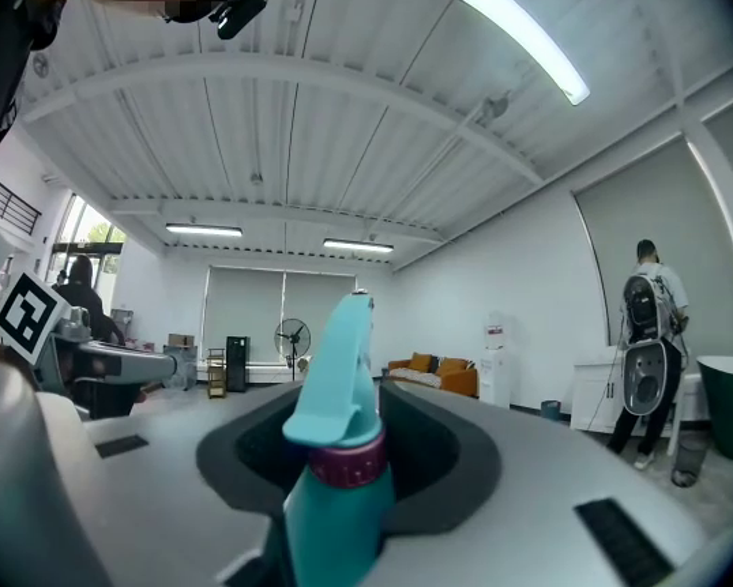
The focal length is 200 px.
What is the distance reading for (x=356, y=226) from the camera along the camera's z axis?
293.0 cm

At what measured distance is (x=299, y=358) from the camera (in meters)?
4.138

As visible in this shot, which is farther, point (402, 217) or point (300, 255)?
point (300, 255)

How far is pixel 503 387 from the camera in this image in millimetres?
2273

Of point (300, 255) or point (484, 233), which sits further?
point (300, 255)

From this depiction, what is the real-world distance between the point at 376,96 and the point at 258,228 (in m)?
2.907

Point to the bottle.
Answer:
(333,504)

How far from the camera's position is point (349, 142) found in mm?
1654

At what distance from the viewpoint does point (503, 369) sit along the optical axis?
2.316 m

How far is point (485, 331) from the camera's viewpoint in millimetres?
2530

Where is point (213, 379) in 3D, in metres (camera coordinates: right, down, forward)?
(-2.632, 1.531, 2.907)

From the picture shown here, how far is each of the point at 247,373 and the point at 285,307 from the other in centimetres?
162.2

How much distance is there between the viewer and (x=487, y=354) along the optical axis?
2.439 metres

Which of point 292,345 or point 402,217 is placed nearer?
point 402,217

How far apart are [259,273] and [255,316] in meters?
0.974

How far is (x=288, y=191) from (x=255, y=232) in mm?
1451

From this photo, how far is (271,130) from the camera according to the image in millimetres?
1397

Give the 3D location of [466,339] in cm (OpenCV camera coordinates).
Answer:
(162.4, 75.8, 315.3)
